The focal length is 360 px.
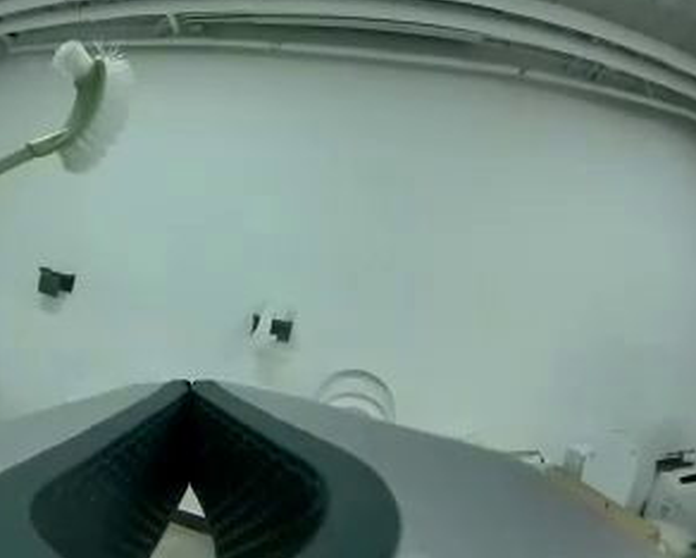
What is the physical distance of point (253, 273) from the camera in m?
1.63

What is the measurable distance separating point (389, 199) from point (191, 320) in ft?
3.55

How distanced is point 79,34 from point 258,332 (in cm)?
204.5

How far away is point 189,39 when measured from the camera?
150.7 cm

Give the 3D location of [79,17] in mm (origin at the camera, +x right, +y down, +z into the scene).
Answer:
(-1303, -1365, 1196)

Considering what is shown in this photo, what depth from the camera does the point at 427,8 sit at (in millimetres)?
1445

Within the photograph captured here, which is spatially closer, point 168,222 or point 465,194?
point 168,222

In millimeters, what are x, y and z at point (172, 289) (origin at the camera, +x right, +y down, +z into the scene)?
(-793, 74, 1554)

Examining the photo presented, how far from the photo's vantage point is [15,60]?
4.502 ft

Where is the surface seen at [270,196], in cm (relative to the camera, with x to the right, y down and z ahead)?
(-34.8, -38.0, 164.8)

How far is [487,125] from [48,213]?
2387 millimetres

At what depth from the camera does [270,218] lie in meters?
1.65

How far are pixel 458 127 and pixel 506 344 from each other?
1.06 meters

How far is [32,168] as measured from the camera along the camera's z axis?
1410 mm

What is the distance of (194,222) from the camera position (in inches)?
62.24

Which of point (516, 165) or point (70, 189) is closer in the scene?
point (70, 189)

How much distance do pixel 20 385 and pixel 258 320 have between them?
135.2 centimetres

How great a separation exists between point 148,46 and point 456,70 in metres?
1.75

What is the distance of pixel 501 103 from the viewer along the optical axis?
1881 millimetres

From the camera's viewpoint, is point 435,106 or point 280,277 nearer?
point 280,277

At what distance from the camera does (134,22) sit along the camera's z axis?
148.7cm
